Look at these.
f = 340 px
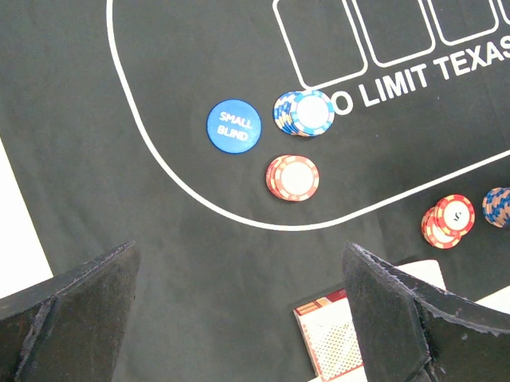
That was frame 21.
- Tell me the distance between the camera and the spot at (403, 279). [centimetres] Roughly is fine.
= 10
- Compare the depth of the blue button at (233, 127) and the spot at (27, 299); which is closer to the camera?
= spot at (27, 299)
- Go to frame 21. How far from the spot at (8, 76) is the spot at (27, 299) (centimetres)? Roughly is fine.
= 28
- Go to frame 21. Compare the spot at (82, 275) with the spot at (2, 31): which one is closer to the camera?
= spot at (82, 275)
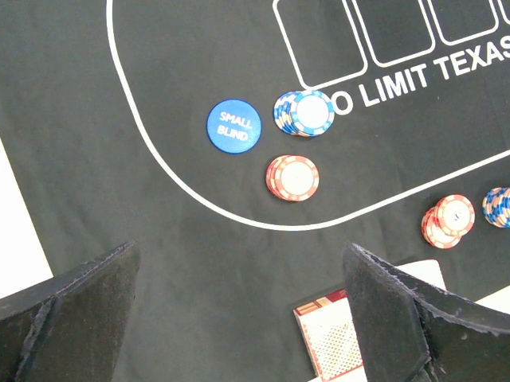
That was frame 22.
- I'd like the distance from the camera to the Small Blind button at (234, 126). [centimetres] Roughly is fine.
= 31
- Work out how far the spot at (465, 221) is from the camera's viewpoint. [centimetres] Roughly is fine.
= 32
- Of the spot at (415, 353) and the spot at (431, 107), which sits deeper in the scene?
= spot at (431, 107)
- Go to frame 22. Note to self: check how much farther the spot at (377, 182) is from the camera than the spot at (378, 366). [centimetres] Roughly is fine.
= 23
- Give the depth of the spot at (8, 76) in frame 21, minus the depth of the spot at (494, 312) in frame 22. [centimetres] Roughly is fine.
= 21
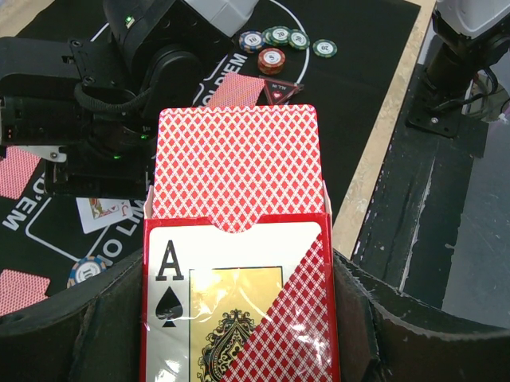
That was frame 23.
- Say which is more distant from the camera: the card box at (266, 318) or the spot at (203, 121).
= spot at (203, 121)
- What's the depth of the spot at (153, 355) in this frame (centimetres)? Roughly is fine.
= 11
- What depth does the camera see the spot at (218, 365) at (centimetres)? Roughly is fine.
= 10
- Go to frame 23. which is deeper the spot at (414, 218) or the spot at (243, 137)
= spot at (414, 218)
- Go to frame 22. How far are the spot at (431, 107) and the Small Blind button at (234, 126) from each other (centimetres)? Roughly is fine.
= 20
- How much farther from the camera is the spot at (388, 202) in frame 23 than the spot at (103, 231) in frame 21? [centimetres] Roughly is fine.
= 15
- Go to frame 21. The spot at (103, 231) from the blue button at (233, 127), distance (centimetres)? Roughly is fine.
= 14
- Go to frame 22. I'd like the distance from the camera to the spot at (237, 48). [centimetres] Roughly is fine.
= 31
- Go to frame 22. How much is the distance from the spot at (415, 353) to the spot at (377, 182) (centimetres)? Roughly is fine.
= 27
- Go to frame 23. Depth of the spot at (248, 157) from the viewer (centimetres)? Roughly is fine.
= 13
